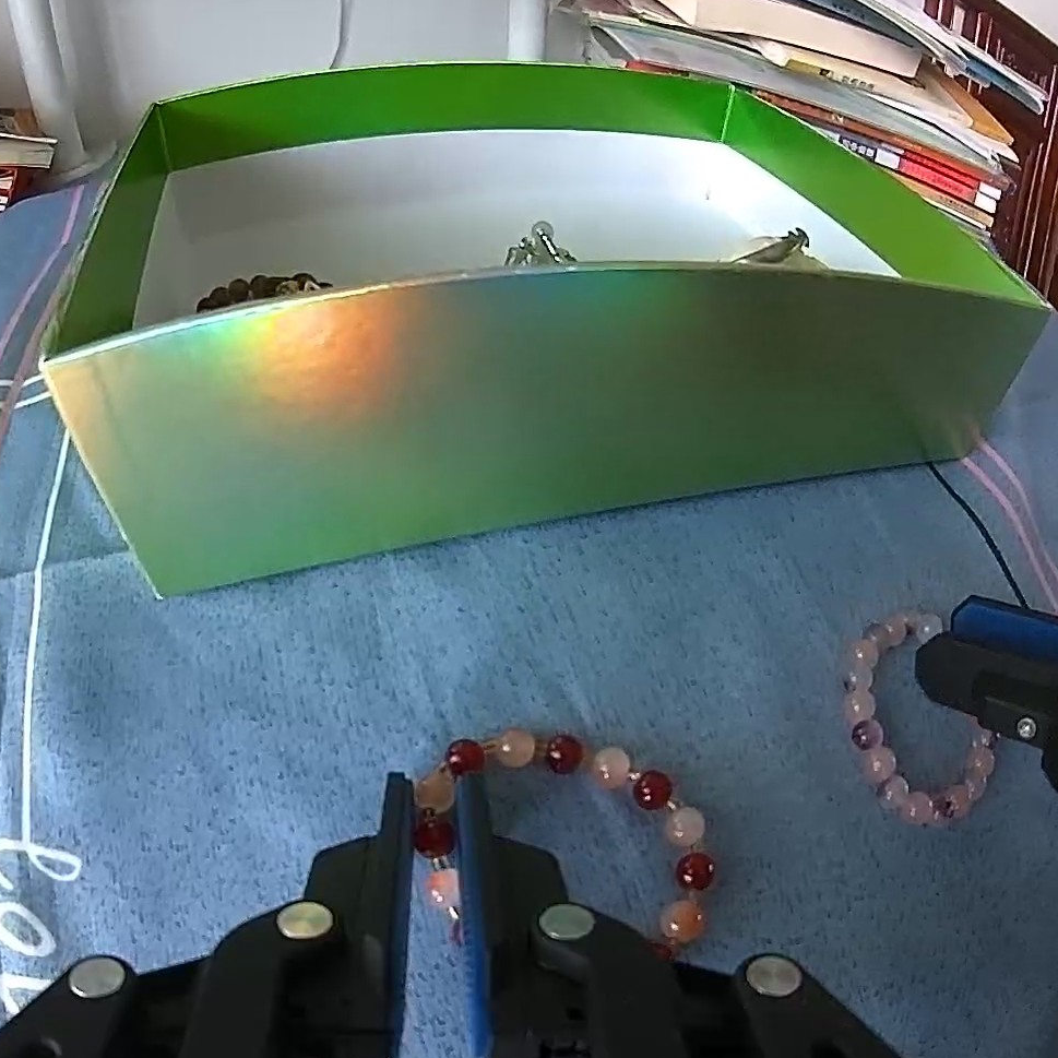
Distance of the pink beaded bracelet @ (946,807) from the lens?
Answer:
12.2 cm
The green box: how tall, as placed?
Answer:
7.4 cm
